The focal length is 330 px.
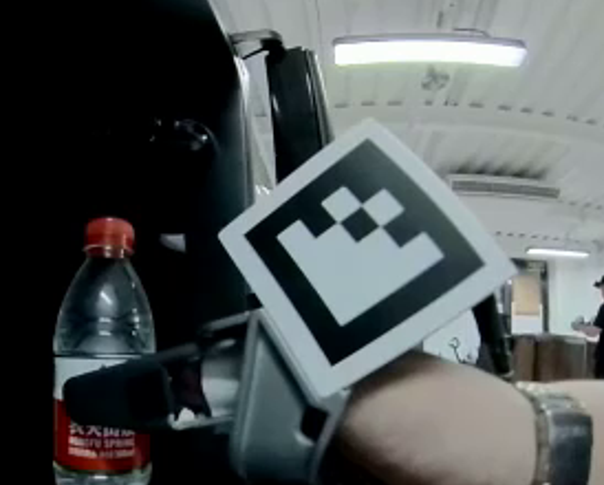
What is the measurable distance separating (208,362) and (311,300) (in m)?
0.047

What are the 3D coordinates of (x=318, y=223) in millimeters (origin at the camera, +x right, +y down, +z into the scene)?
(6, -7, 130)

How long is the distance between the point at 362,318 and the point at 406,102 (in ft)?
11.641

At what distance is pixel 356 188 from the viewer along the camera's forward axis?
0.136 m

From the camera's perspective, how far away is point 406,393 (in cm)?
12.2

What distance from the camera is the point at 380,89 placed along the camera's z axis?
10.207ft

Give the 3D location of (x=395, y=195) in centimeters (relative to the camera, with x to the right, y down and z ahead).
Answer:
(3.4, -1.8, 13.6)

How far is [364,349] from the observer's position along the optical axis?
0.115 m

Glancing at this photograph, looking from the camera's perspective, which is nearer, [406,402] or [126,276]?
[406,402]

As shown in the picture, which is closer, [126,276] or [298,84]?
[126,276]

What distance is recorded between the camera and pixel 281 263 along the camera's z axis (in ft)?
0.407

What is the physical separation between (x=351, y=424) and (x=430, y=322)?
1.76 inches

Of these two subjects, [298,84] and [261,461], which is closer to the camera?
[261,461]

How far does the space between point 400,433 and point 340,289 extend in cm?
5.7

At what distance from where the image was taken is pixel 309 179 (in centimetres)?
13.8

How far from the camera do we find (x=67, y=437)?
122 millimetres

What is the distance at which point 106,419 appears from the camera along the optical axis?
0.114 metres

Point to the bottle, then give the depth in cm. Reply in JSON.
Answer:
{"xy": [100, 329], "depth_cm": 15.9}
